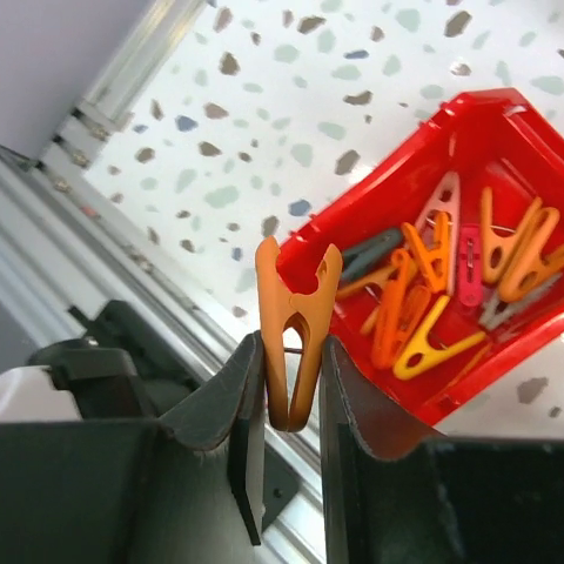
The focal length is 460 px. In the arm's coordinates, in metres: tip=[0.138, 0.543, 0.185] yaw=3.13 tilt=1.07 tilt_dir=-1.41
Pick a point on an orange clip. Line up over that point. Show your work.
Orange clip: at (302, 311)
Spot straight below the gripper: (292, 344)
Gap right in the image ≈ 0.005 m
Gap up in the image ≈ 0.010 m
Image right, in the arm's axes = (cos(yaw), sin(yaw)) = (cos(3.13), sin(3.13)) = (-1.000, 0.012)
Image up, in the arm's axes = (-sin(yaw), cos(yaw)) = (-0.012, -1.000)
Move = gap right × image right + gap up × image up = 0.005 × (-1.000, 0.012) + 0.010 × (-0.012, -1.000) = (-0.005, -0.010) m
Target = tip + move = (0.138, 0.543) + (-0.005, -0.010) = (0.133, 0.533) m
Distance to move = √((-0.005)² + (-0.010)²) = 0.011 m
Lined up before the move (within 0.02 m)? 0.011 < 0.02, so yes
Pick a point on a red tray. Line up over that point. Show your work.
Red tray: at (508, 149)
Spot straight below the gripper: (292, 344)
Gap right in the image ≈ 0.089 m
Gap up in the image ≈ 0.118 m
Image right, in the arm's axes = (cos(yaw), sin(yaw)) = (cos(3.13), sin(3.13)) = (-1.000, 0.012)
Image up, in the arm's axes = (-sin(yaw), cos(yaw)) = (-0.012, -1.000)
Move = gap right × image right + gap up × image up = 0.089 × (-1.000, 0.012) + 0.118 × (-0.012, -1.000) = (-0.090, -0.117) m
Target = tip + move = (0.138, 0.543) + (-0.090, -0.117) = (0.048, 0.426) m
Distance to move = √((-0.090)² + (-0.117)²) = 0.148 m
Lined up before the move (within 0.02 m)? 0.148 ≥ 0.02, so no
